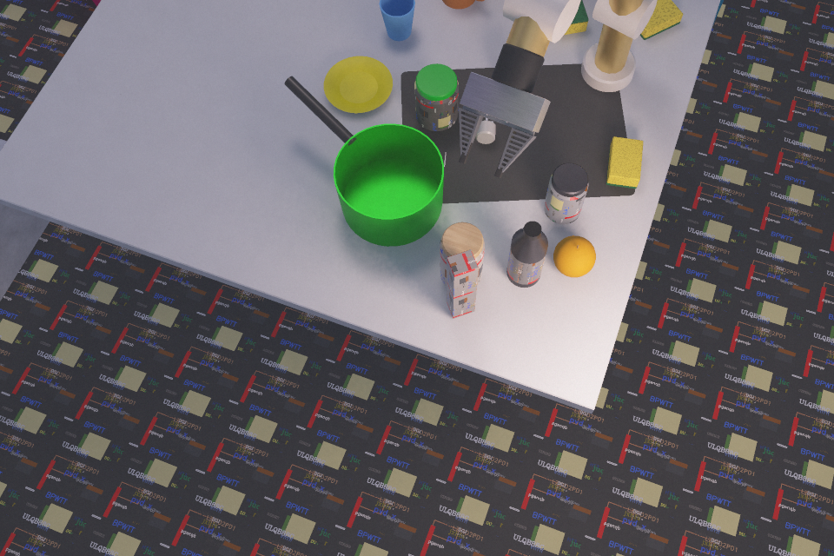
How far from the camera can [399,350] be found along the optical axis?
2.271 metres

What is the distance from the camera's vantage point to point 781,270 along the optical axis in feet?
7.654

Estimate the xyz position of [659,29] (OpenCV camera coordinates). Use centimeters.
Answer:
(50.5, -51.6, 178.1)

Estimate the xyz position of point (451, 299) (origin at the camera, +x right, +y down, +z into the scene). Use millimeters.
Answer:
(60, 37, 1489)

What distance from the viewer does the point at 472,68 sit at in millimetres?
1771

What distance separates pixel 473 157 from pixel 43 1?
1.851 meters

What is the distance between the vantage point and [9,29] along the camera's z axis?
274.8cm

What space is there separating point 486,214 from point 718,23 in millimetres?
1486

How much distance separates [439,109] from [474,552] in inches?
42.19

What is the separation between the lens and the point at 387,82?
174.6cm

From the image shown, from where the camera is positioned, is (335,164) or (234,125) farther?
(234,125)

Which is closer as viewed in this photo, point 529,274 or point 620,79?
point 529,274

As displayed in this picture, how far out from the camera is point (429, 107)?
1.633 meters

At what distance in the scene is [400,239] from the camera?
1584 mm

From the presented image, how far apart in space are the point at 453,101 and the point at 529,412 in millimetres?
906

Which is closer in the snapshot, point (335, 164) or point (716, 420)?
point (335, 164)

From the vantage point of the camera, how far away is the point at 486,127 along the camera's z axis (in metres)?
1.660

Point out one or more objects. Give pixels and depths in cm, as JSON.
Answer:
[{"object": "jar", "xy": [436, 97], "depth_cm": 160.7}, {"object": "pot", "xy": [384, 177], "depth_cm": 166.6}]
